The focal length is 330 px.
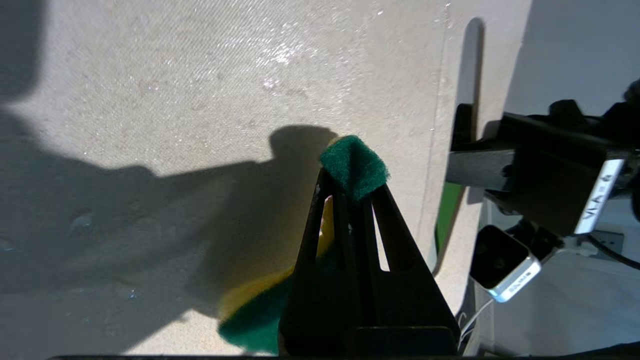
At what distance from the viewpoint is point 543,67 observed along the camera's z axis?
42.5cm

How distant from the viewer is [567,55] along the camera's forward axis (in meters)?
0.409

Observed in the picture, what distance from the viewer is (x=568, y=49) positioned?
407mm
